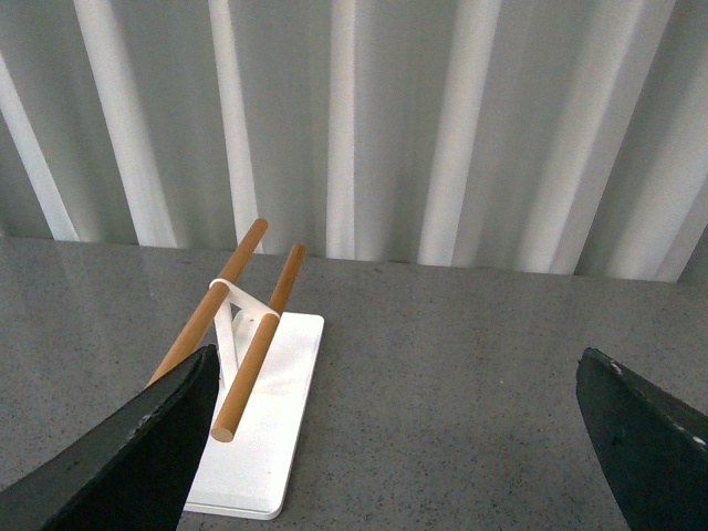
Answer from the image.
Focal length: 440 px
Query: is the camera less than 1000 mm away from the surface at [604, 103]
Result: yes
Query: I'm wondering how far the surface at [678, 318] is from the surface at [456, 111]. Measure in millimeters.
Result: 414 mm
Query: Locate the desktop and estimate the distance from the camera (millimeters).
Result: [443, 398], 455 mm
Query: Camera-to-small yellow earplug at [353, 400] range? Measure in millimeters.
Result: I can't answer that: there isn't a small yellow earplug in the photo.
